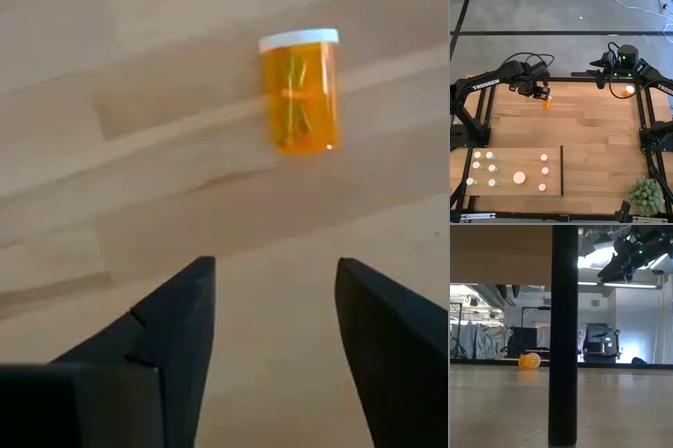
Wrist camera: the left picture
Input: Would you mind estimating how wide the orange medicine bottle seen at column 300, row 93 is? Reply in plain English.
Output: I'd put it at 46 millimeters.
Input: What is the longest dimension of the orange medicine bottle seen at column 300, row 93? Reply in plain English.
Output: It measures roughly 77 millimeters.
